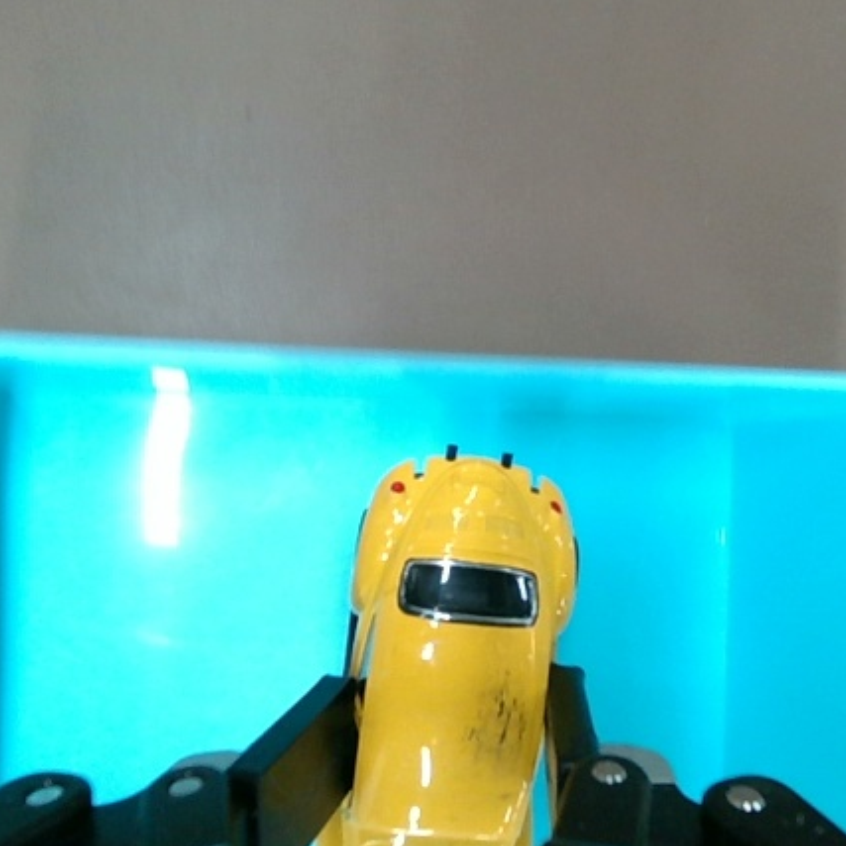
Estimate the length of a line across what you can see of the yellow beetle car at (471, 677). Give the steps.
Physical size: about 3.9 cm
Edges: (350, 661), (546, 688)
Apparent size = sqrt((546 - 350)^2 + (688 - 661)^2) = 198 px
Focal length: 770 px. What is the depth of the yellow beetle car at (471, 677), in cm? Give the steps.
Depth = focal length * physical size / apparent size = 770 * 3.9 / 198 = 15.2 cm
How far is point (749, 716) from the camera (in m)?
0.315
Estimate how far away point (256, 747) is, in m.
0.126
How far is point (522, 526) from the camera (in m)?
0.153
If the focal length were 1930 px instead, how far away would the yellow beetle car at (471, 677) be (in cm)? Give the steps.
Depth = focal length * physical size / apparent size = 1930 * 3.9 / 198 = 38.0 cm
